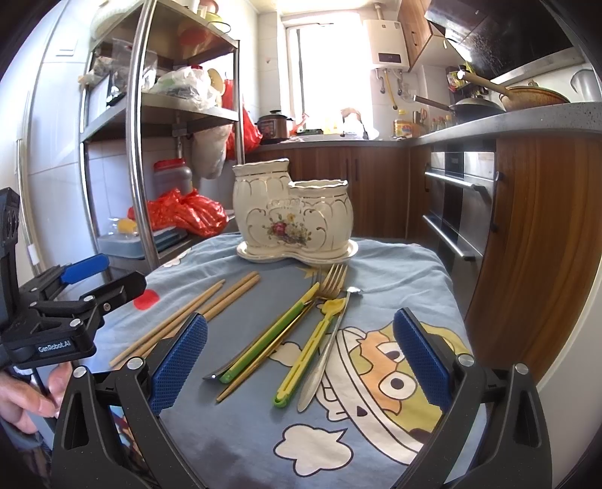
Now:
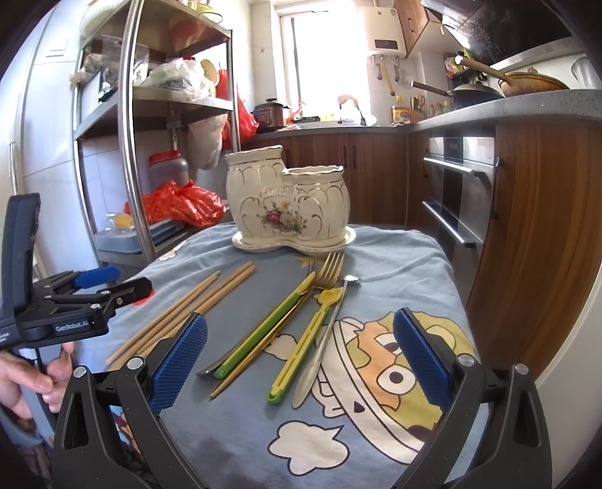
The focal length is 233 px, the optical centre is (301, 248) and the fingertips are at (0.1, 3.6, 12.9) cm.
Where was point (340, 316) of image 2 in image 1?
[343, 326]
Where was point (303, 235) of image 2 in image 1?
[307, 247]
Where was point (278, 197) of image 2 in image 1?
[284, 209]
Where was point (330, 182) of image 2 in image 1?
[334, 196]
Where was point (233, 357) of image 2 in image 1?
[240, 362]
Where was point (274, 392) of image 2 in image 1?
[279, 397]
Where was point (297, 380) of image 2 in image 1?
[302, 385]
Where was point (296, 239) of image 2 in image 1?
[301, 250]
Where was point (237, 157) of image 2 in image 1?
[245, 169]
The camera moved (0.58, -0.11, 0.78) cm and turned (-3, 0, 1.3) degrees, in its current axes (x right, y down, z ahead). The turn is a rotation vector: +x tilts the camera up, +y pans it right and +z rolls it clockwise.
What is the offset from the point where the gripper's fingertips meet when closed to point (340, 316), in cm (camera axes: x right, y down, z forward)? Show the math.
In image 1: (343, 326)
Lens distortion: small
Corrected for the turn = (343, 326) rotated by (3, 0, -1.3) degrees = (344, 312)
Parallax in x = 344 − 340 = 4 px, too small to triangulate
Depth ≈ 20.7 cm
Right of the camera ≈ 3.6 cm
Down from the camera ≈ 6.3 cm
From the fingertips = (right, down, depth) − fingertips = (3.6, 6.3, 20.7) − (0.1, 3.6, 12.9) = (3.5, 2.7, 7.8) cm
Between the fingers? no
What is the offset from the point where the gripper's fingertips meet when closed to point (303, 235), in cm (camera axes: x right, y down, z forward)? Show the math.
In image 1: (307, 247)
Lens distortion: small
Corrected for the turn = (307, 247) rotated by (3, 0, -1.3) degrees = (307, 235)
Parallax in x = 307 − 303 = 4 px, too small to triangulate
Depth ≈ 30.0 cm
Right of the camera = (x − centre x) × depth ÷ focal length = (303 − 301) × 30.0 ÷ 233 = 0.3 cm
Down from the camera = (y − centre y) × depth ÷ focal length = (235 − 248) × 30.0 ÷ 233 = -1.7 cm
From the fingertips = (right, down, depth) − fingertips = (0.3, -1.7, 30.0) − (0.1, 3.6, 12.9) = (0.2, -5.3, 17.1) cm
Between the fingers? no
